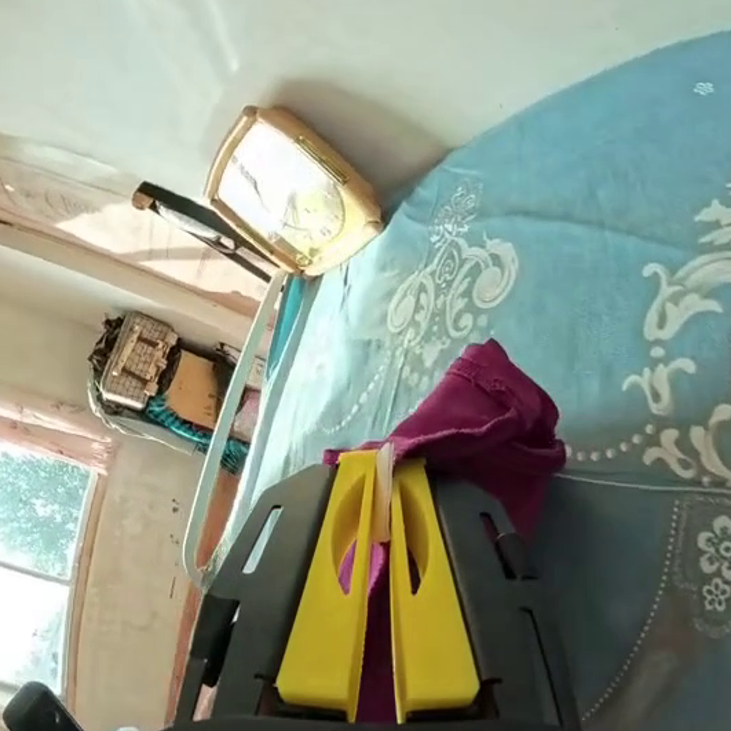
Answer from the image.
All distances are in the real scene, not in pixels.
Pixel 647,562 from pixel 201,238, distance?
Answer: Somewhere around 1.43 meters.
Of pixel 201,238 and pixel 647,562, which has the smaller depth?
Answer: It looks like pixel 647,562 is nearer.
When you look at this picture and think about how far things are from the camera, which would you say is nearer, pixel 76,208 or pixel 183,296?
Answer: Going with pixel 76,208.
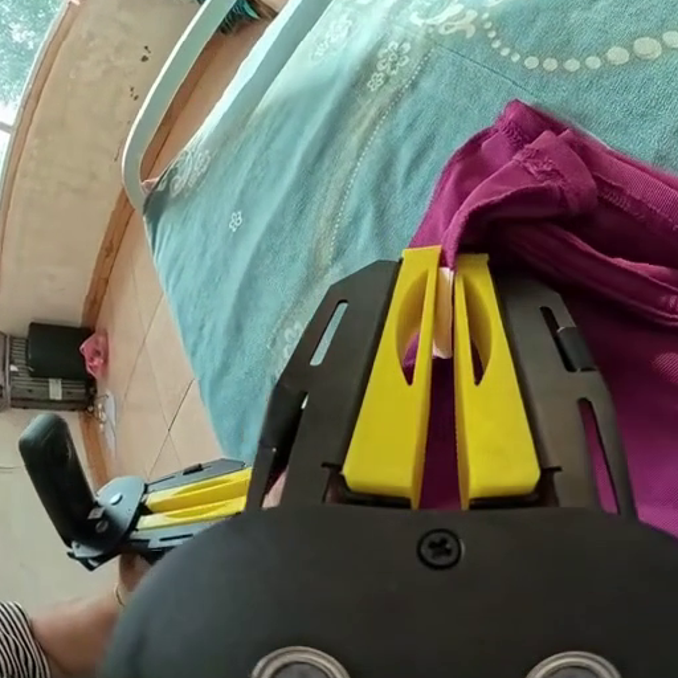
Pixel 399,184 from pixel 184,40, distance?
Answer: Somewhere around 0.44 meters.
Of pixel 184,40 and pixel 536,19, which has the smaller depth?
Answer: It looks like pixel 536,19 is nearer.
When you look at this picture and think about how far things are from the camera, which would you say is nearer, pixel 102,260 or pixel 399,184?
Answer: Going with pixel 399,184.
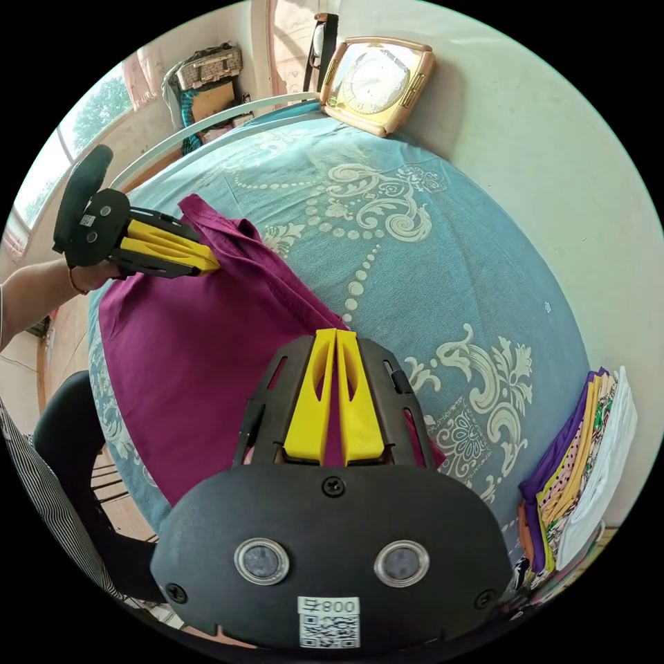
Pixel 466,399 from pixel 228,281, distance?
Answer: Somewhere around 0.38 meters.
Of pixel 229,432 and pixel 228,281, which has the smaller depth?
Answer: It looks like pixel 229,432 is nearer.
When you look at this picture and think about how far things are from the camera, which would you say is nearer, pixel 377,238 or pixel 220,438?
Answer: Going with pixel 220,438.
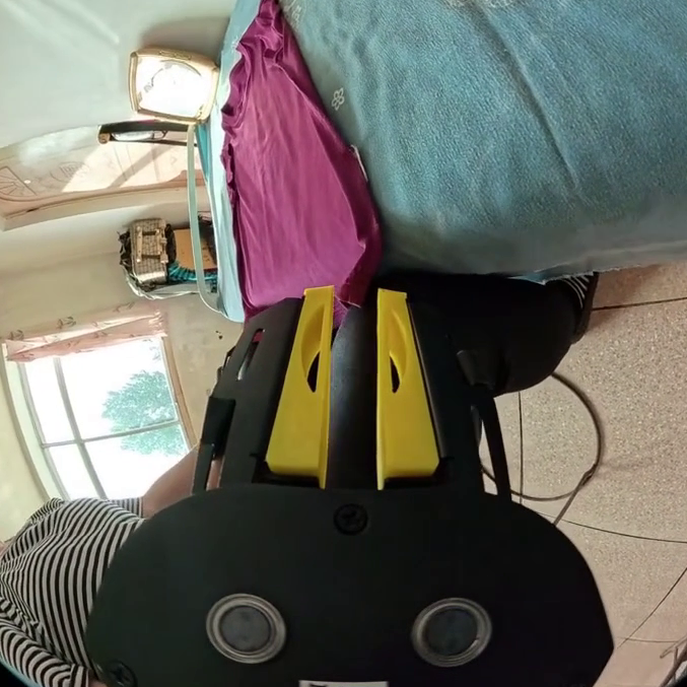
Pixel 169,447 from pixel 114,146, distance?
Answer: Somewhere around 3.43 meters.
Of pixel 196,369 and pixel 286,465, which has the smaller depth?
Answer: It looks like pixel 286,465 is nearer.
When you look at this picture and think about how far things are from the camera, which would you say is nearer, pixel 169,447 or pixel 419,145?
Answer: Going with pixel 419,145.
